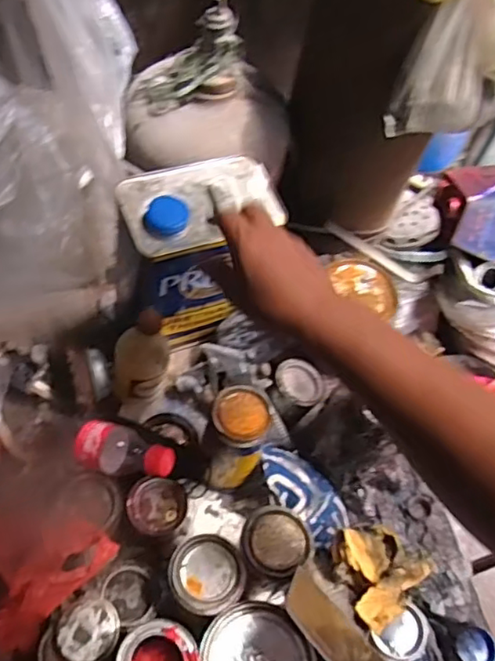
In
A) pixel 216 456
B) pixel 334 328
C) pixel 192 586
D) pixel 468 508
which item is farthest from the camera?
pixel 216 456

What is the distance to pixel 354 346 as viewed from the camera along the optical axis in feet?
1.433

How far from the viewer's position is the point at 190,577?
578 millimetres

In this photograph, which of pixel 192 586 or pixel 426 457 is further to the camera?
pixel 192 586

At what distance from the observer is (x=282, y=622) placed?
56.3 cm

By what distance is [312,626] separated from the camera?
57.6cm

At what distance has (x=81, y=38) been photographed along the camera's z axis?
0.784 m

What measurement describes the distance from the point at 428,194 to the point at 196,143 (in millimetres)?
634

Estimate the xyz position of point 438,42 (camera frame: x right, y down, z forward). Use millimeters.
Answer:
(220, -333, 727)

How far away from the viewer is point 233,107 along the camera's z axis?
863 mm

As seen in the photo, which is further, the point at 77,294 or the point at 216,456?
the point at 77,294

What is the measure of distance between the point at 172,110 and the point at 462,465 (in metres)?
0.645

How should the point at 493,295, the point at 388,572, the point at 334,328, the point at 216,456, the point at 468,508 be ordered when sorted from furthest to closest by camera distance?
the point at 493,295 → the point at 216,456 → the point at 388,572 → the point at 334,328 → the point at 468,508

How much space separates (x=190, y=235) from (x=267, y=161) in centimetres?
32.2

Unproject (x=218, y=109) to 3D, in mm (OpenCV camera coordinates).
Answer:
(-41, -308, 856)

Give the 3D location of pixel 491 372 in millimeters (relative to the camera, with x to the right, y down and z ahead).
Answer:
(593, 102, 1528)

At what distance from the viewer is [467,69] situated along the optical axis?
29.24 inches

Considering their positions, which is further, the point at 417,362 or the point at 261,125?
the point at 261,125

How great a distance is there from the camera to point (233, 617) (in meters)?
0.563

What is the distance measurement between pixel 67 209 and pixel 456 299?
34.92 inches

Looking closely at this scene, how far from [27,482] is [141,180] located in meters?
0.384

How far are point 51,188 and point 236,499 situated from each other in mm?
480

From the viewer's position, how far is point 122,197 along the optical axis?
640 mm
